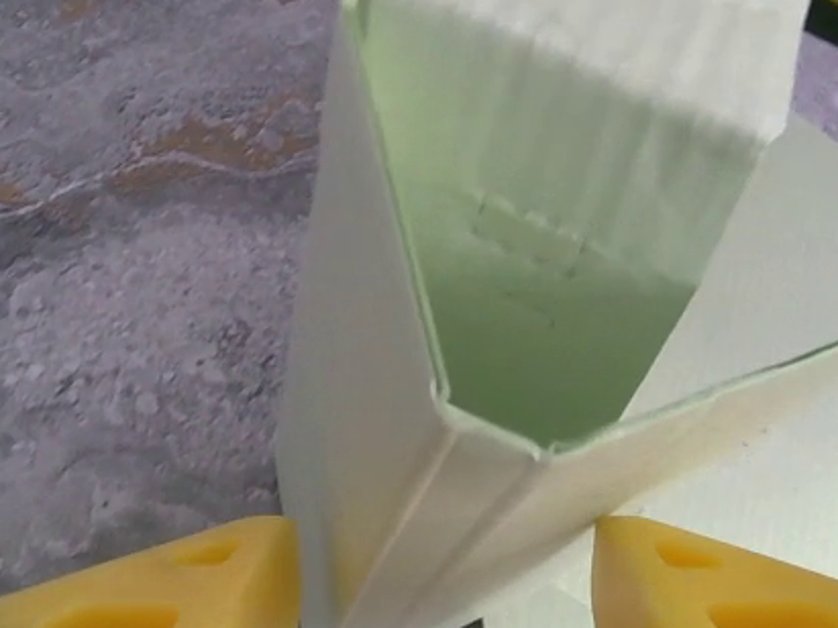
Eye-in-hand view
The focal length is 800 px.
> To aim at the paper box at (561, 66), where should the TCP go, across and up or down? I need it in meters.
0.009 m to the right; 0.057 m up
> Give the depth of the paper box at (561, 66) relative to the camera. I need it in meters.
about 0.067 m
